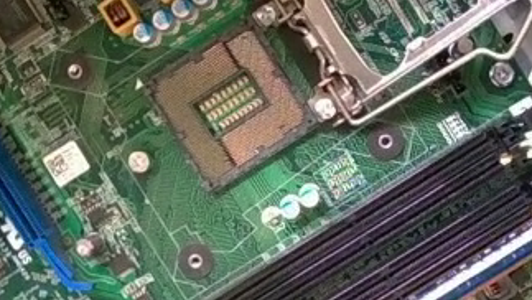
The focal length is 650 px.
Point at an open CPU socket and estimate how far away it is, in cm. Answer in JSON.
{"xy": [231, 104], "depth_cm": 21.6}
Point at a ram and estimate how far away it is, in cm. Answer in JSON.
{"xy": [443, 292], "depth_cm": 19.1}
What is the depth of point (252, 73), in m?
0.21
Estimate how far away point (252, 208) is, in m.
0.22
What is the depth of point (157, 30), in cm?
21.4
